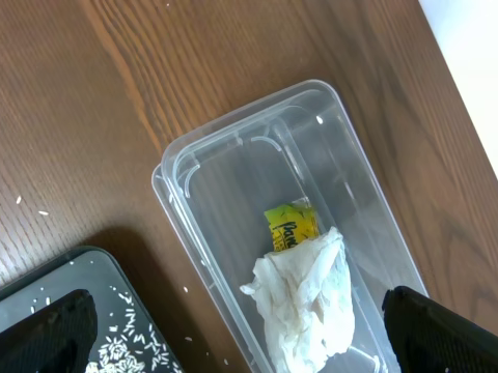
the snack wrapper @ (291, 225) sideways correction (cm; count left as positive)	-5
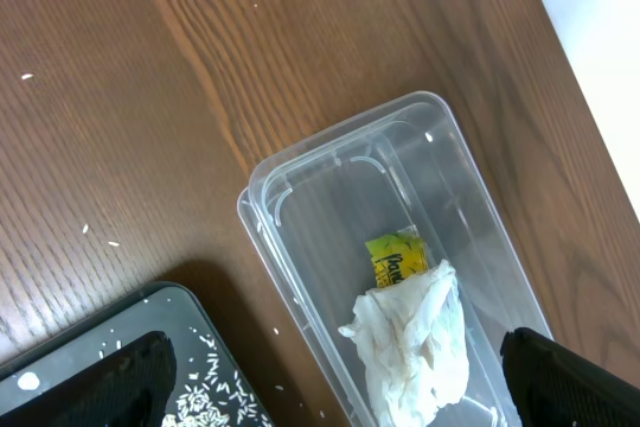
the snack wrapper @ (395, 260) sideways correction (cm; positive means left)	-5
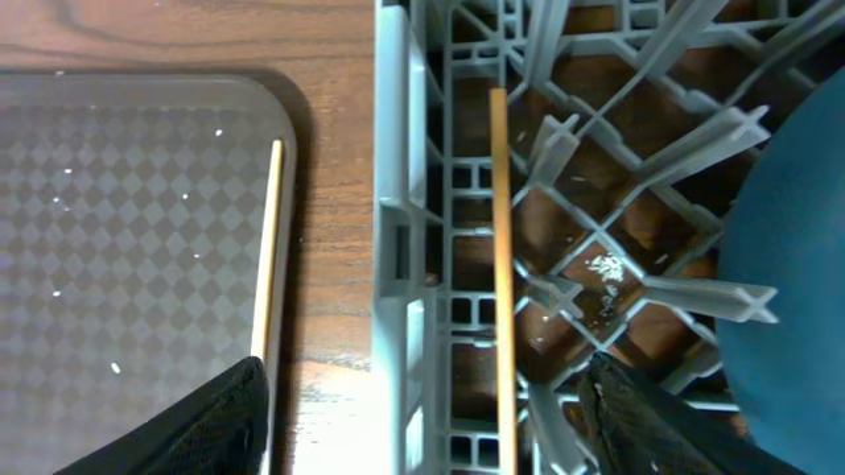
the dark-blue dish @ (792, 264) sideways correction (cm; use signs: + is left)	-11
